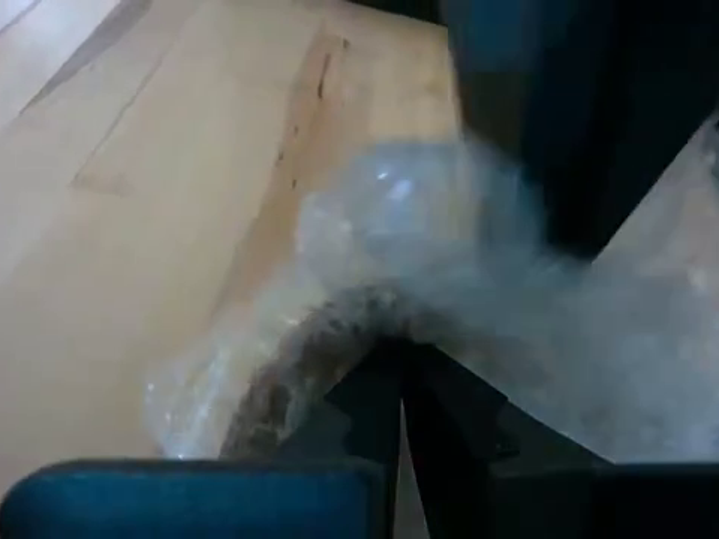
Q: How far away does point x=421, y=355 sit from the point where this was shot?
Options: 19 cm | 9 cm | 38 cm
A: 9 cm
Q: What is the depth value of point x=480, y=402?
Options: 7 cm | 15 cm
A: 7 cm
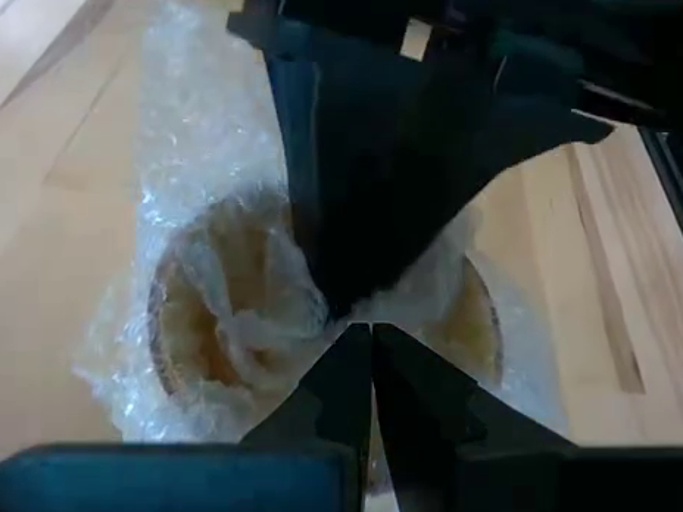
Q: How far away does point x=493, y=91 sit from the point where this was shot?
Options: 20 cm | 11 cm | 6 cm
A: 11 cm
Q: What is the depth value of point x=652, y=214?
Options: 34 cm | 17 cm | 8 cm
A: 34 cm
